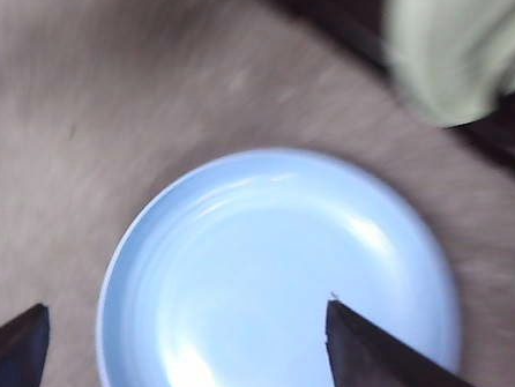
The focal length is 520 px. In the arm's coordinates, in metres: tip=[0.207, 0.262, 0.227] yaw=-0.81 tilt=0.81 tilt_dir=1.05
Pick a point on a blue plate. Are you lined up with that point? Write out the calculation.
Blue plate: pixel (225, 272)
Spot straight below the gripper: (283, 376)
Gap right in the image ≈ -0.030 m
Gap up in the image ≈ 0.061 m
Image right, in the arm's axes = (cos(yaw), sin(yaw)) = (cos(-0.81), sin(-0.81)) = (0.689, -0.724)
Image up, in the arm's axes = (-sin(yaw), cos(yaw)) = (0.724, 0.689)
Move = gap right · image right + gap up · image up = -0.030 · (0.689, -0.724) + 0.061 · (0.724, 0.689) = (0.023, 0.064) m
New position = tip + move = (0.207, 0.262) + (0.023, 0.064) = (0.230, 0.326) m
Distance to move = √(0.023² + 0.064²) = 0.068 m
Lined up (within 0.02 m)? 0.068 ≥ 0.02, so no
